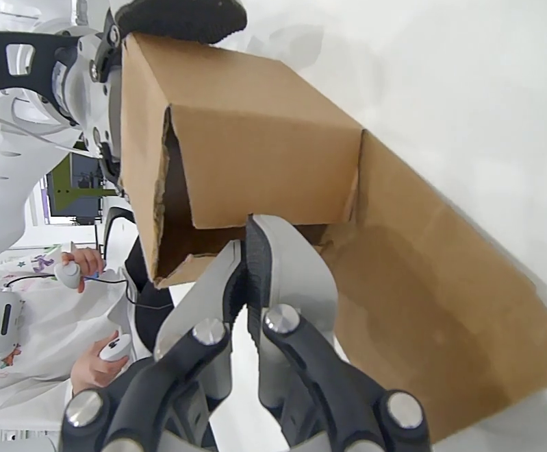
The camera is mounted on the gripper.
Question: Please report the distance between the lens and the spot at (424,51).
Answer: 0.103 m

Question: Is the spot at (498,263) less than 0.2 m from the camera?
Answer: Yes

